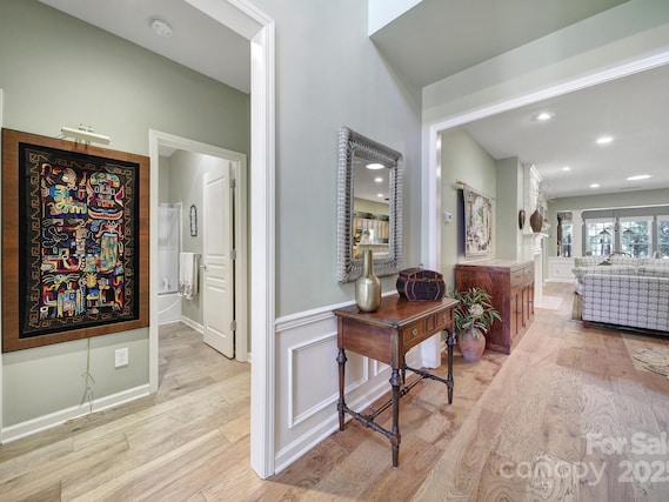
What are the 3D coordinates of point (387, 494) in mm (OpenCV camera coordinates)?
(242, 1114, 1276)

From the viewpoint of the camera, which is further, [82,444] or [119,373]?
[119,373]

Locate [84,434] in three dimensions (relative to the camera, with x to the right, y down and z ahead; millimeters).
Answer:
(-1531, 1121, 1684)

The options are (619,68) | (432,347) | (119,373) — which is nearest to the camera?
(619,68)

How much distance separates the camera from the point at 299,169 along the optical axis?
1.49m

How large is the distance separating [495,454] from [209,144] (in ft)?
9.87

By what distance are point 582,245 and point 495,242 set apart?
5.94 meters

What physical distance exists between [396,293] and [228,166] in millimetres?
2103

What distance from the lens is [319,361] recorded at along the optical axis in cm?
163

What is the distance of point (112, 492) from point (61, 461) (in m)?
0.47

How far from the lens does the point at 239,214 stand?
107 inches

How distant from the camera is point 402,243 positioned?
2.28 m

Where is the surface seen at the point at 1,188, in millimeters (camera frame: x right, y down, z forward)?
(-1907, -357, 1574)

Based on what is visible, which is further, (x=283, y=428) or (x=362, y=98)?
(x=362, y=98)

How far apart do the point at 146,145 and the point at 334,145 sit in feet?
4.99

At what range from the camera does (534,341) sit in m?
3.27

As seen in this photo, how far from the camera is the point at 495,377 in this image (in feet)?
7.87

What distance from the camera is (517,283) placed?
3.15 meters

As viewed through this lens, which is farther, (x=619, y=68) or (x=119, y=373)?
(x=119, y=373)

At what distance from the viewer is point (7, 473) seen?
1387 mm

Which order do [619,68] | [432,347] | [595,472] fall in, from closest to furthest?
[595,472], [619,68], [432,347]

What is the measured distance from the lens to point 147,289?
2.16 metres

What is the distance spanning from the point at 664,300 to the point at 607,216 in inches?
241
